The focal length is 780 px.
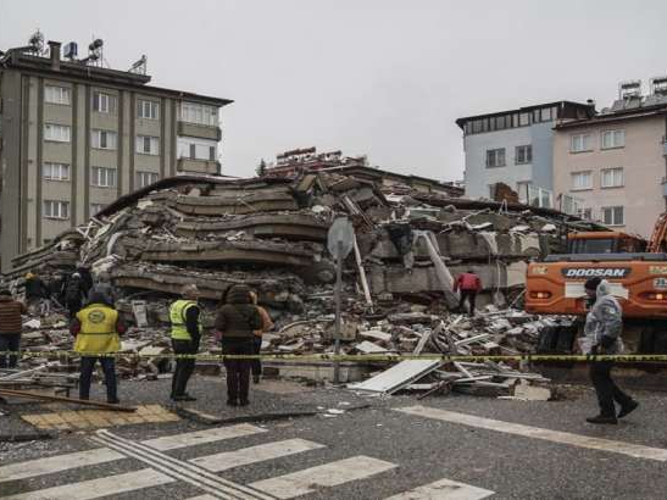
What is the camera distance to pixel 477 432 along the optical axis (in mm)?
9064

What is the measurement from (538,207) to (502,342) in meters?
12.1

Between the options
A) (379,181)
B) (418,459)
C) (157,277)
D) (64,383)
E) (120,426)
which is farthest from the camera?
(379,181)

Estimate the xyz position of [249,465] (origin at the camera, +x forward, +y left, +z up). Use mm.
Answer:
(7339, 792, -2024)

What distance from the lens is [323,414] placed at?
10.2 metres

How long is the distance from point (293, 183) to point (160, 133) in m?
33.7

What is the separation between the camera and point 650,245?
50.5 ft

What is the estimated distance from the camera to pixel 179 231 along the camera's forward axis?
73.9ft

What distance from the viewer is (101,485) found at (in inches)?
258

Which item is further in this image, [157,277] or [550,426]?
[157,277]

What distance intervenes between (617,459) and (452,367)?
5.78 metres

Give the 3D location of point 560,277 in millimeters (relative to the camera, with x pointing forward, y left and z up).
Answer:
(13741, -3985, -482)

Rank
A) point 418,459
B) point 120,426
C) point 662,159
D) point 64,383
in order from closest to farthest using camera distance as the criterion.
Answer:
point 418,459
point 120,426
point 64,383
point 662,159

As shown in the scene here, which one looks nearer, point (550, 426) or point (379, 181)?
point (550, 426)

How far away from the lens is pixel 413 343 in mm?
15556

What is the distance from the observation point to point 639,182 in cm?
5133

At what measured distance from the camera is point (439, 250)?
23.0 meters

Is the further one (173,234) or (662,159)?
(662,159)

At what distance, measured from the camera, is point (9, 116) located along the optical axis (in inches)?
1905

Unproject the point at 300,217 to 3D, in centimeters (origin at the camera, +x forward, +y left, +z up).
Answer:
(2126, 90, 88)

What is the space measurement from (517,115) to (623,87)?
8.33 meters

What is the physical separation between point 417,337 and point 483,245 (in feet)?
24.4

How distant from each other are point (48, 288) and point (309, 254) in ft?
28.4
